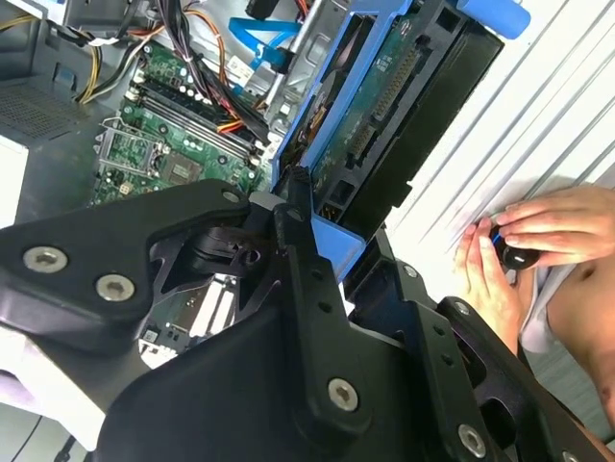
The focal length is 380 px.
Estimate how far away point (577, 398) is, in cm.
183.8
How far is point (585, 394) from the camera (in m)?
1.824
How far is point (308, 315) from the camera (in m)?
0.076
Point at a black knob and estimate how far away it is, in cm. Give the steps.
Location: (515, 259)
Edge pixels: (491, 240), (532, 265)
Size in the image = sqrt((532 - 491)^2 + (265 - 240)^2) = 48 px
True size: about 5.7 cm
Depth = focal length * true size / size in the image = 380 * 5.7 / 48 = 45.1 cm
